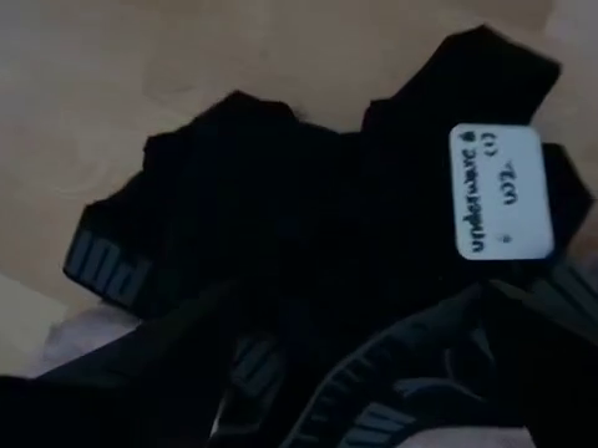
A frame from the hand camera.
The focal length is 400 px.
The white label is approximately 1.3 in in width.
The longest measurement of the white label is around 1.9 in.
